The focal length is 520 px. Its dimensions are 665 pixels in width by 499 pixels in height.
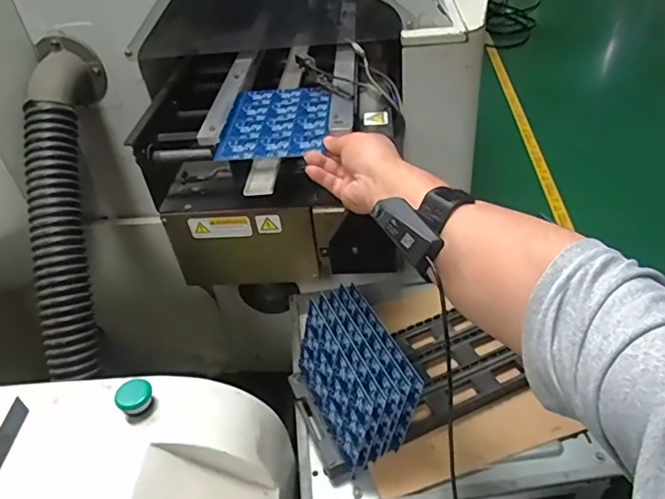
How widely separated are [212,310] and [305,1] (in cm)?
71.7

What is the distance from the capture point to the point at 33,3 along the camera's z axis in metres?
0.827

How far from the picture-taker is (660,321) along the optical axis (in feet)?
1.000

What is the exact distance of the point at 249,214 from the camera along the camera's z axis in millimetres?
833

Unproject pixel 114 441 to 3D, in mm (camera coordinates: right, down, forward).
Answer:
(-227, 200, 540)

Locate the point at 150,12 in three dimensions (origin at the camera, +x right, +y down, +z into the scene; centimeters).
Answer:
(-29.0, -38.0, 83.0)

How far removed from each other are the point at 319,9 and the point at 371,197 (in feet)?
2.266

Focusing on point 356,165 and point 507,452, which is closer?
point 356,165

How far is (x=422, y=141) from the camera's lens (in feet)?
3.052

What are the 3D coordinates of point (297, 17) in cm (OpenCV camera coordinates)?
(-7.4, -49.5, 111.0)

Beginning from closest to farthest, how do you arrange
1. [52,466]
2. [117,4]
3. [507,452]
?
[52,466], [507,452], [117,4]

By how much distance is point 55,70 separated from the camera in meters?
0.841

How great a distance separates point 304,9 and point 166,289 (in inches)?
26.99

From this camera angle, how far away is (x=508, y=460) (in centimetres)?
68.4

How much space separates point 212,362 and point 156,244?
38.9 centimetres

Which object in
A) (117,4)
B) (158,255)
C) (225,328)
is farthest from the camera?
(225,328)

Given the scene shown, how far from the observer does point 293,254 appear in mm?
880

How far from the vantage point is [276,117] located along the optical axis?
704mm

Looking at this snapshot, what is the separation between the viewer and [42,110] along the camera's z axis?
31.73 inches

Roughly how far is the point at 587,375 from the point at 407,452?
0.419 m

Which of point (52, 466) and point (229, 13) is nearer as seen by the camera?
point (52, 466)

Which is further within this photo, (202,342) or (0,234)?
(202,342)

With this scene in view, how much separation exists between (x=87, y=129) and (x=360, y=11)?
573mm
